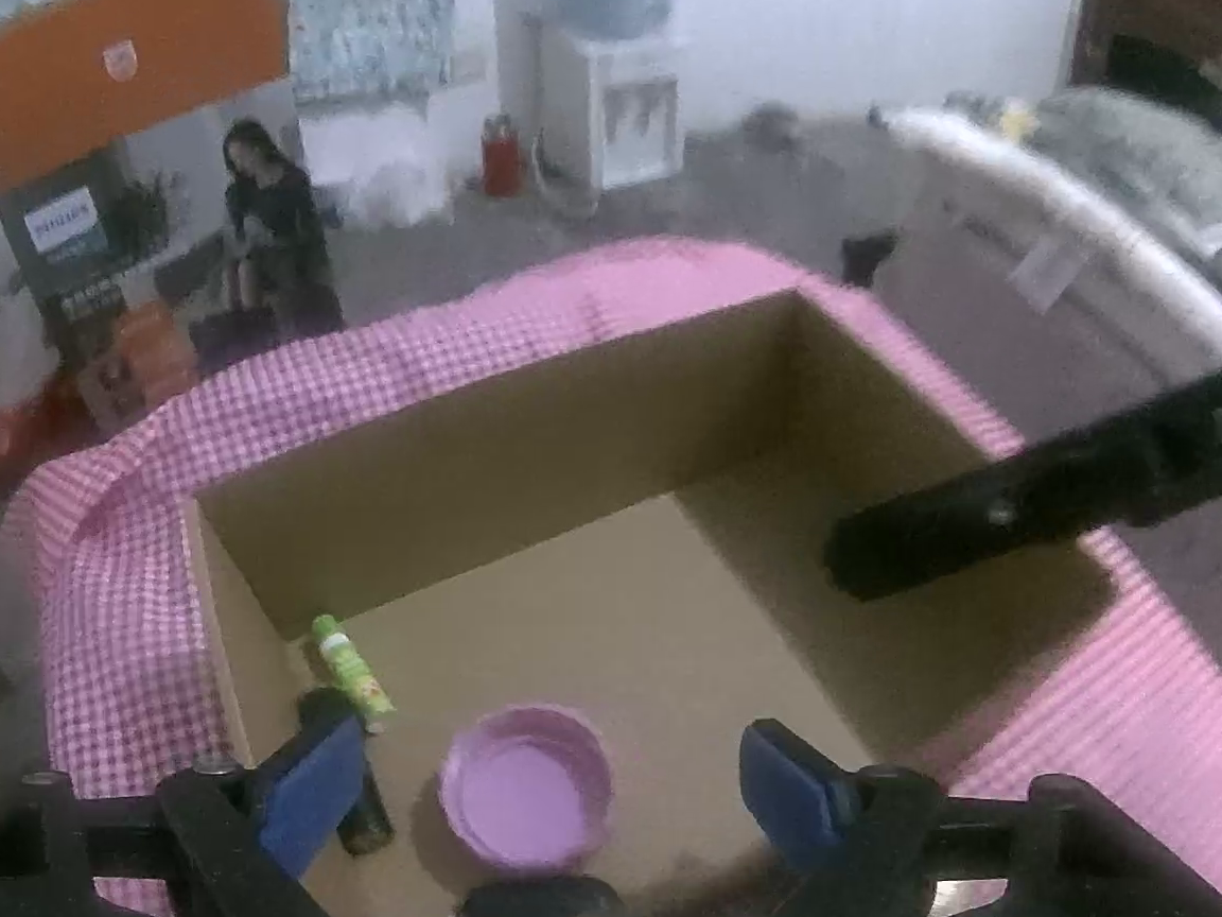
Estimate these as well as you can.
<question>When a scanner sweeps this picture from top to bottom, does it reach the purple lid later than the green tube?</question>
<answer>Yes.</answer>
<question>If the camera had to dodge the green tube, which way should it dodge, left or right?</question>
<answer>Right.</answer>
